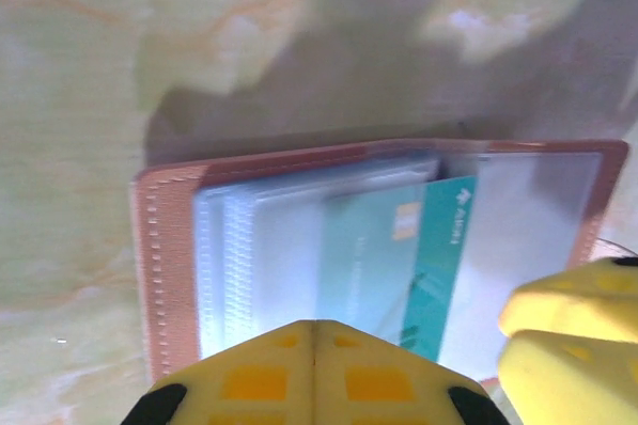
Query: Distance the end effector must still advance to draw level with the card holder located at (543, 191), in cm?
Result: 5.2
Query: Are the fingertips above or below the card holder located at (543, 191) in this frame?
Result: below
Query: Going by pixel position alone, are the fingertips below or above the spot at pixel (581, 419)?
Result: above
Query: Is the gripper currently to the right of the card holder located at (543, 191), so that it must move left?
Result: no
